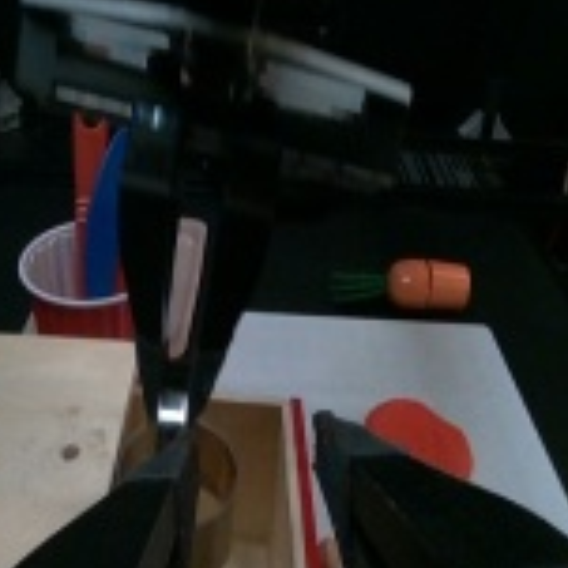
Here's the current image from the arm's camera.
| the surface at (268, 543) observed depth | 31 cm |
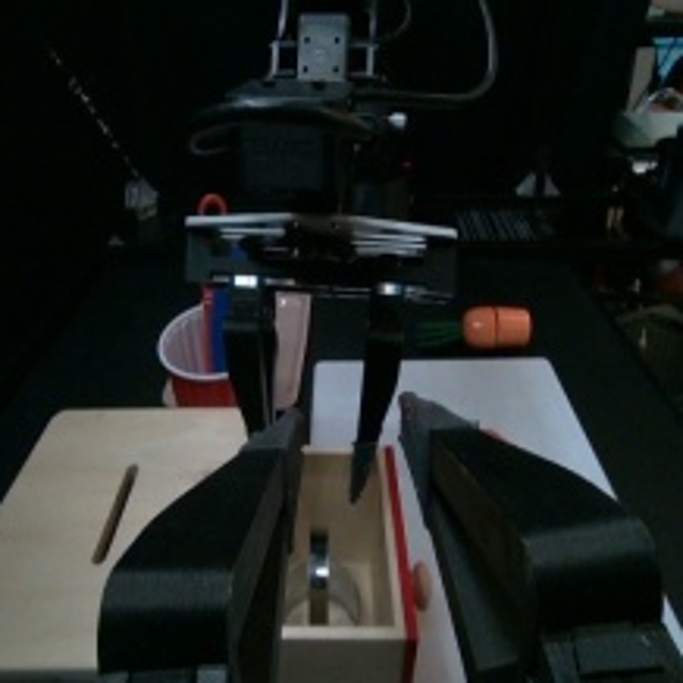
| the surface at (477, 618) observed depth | 11 cm |
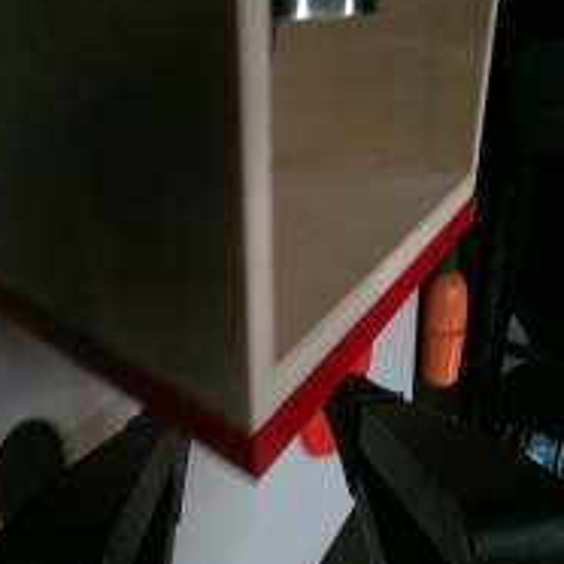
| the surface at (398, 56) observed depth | 11 cm |
